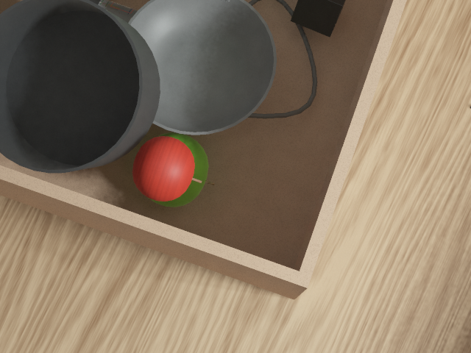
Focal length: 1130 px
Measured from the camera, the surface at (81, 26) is 1.16 meters away.
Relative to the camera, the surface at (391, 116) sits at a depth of 1.26 meters.
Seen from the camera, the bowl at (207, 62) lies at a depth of 1.21 meters.
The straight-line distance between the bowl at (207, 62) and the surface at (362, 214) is 0.24 meters.
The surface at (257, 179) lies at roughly 1.24 meters from the camera.
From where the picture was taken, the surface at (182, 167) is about 1.11 meters away.
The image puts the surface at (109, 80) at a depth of 1.15 meters.
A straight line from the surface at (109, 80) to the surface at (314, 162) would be 0.25 meters long.
